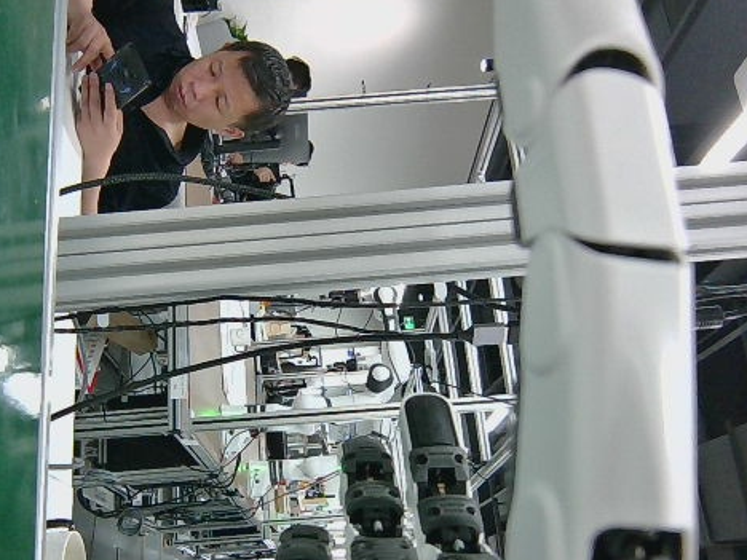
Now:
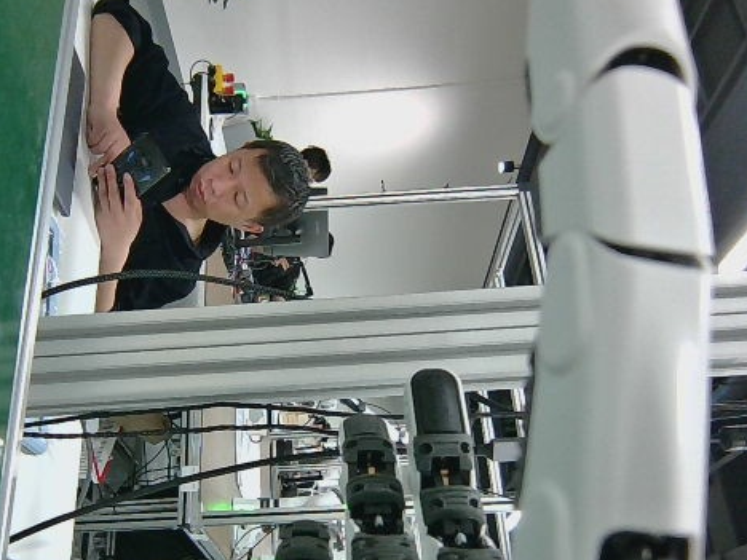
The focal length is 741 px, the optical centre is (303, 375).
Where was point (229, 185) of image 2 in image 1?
[210, 89]
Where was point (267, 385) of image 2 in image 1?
[261, 279]
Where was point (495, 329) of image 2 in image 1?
[475, 222]
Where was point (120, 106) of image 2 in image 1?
[91, 3]
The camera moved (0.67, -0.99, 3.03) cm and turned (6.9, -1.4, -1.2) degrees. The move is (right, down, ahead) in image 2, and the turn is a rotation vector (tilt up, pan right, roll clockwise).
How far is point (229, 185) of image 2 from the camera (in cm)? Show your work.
Same point in image 1: (210, 89)
Lens distortion: small
Corrected for the turn = (210, 89) rotated by (-6.9, 1.4, 1.2) degrees = (236, 186)
Disparity in x = 236 - 229 = 7 px, too small to triangulate
Depth by eye: about 144.4 cm
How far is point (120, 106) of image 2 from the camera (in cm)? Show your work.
Same point in image 1: (91, 3)
Lens distortion: small
Corrected for the turn = (91, 3) rotated by (-6.9, 1.4, 1.2) degrees = (127, 107)
Disparity in x = 127 - 120 = 7 px, too small to triangulate
Depth by eye: about 149.3 cm
